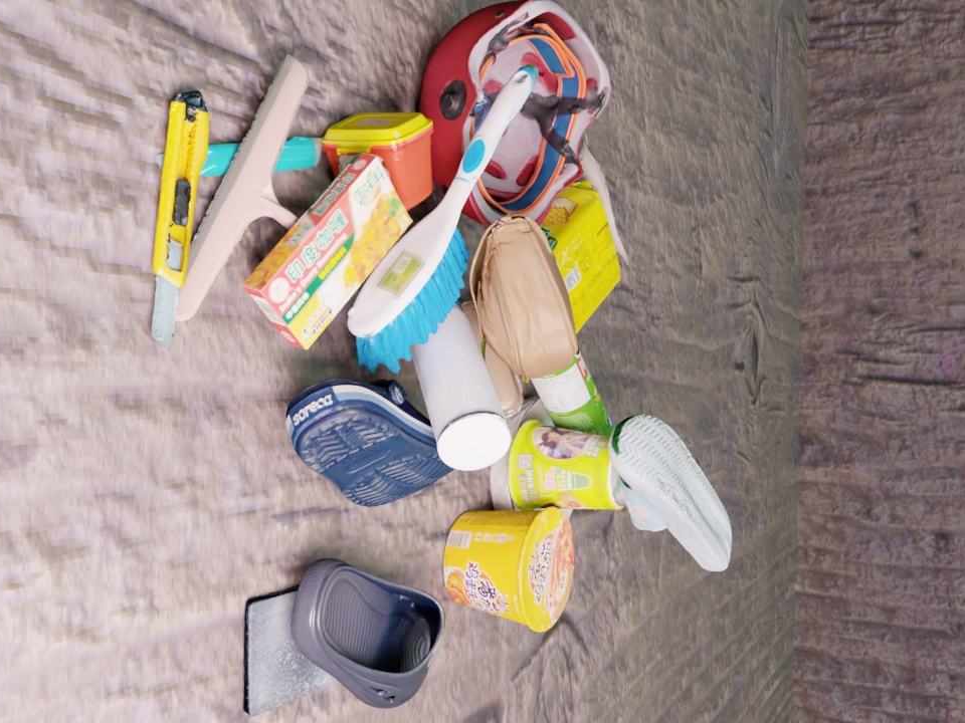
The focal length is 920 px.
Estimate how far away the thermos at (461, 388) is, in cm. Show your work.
Edge pixels: (440, 322), (490, 466)
Real span across the view ≈ 14.6 cm
Apparent span = sqrt((490 - 440)^2 + (466 - 322)^2) = 152 px
Distance from the camera = focal length * real span / apparent span = 920 * 14.6 / 152 = 88.4 cm
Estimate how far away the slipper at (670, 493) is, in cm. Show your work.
Edge pixels: (621, 421), (720, 572)
Real span across the view ≈ 20.6 cm
Apparent span = sqrt((720 - 621)^2 + (572 - 421)^2) = 181 px
Distance from the camera = focal length * real span / apparent span = 920 * 20.6 / 181 = 104.7 cm
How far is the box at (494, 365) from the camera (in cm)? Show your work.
Edge pixels: (471, 301), (516, 415)
Real span across the view ≈ 13.7 cm
Apparent span = sqrt((516 - 471)^2 + (415 - 301)^2) = 123 px
Distance from the camera = focal length * real span / apparent span = 920 * 13.7 / 123 = 102.5 cm
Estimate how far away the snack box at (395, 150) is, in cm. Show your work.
Edge pixels: (322, 150), (431, 151)
Real span across the view ≈ 10.1 cm
Apparent span = sqrt((431 - 322)^2 + (151 - 150)^2) = 109 px
Distance from the camera = focal length * real span / apparent span = 920 * 10.1 / 109 = 85.2 cm
